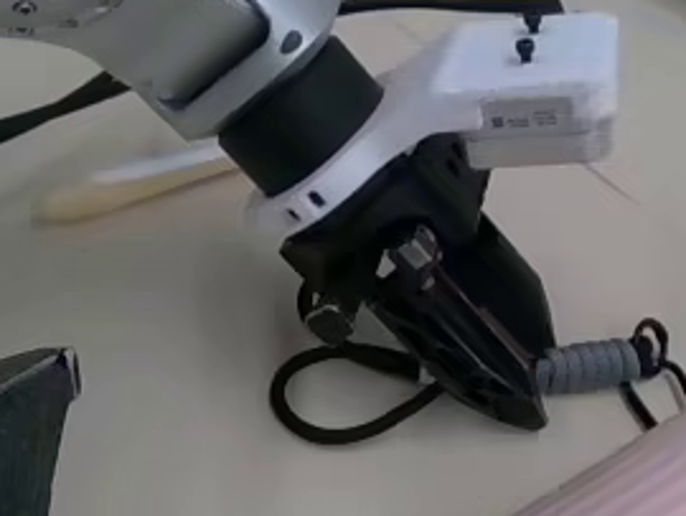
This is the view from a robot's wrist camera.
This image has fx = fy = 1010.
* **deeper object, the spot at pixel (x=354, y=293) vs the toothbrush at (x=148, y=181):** The toothbrush at (x=148, y=181).
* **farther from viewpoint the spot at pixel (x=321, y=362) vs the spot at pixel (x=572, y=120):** The spot at pixel (x=321, y=362).
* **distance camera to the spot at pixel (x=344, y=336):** 32.0 centimetres.
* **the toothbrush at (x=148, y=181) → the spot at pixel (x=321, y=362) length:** 9.9 centimetres.
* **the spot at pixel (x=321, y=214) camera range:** 28.2 centimetres.
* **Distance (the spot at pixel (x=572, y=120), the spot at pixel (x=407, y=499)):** 12.3 centimetres.
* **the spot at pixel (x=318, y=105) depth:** 27.8 centimetres.
